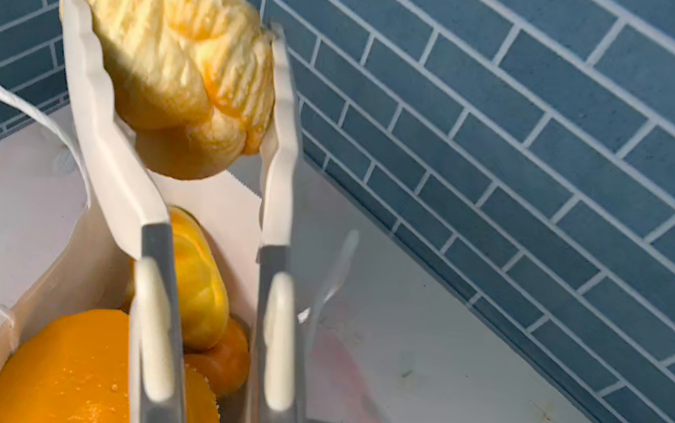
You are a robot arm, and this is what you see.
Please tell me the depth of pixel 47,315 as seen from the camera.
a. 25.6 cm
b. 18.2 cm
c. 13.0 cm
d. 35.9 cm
a.
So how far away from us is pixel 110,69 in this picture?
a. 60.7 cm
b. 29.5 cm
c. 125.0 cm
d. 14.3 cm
d.
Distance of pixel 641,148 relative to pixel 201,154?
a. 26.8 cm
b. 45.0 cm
b.
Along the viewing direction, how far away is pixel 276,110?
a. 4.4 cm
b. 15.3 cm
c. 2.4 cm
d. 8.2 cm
b.
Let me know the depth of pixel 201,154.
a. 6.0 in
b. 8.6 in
a.
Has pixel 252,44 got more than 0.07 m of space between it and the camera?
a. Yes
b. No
a.
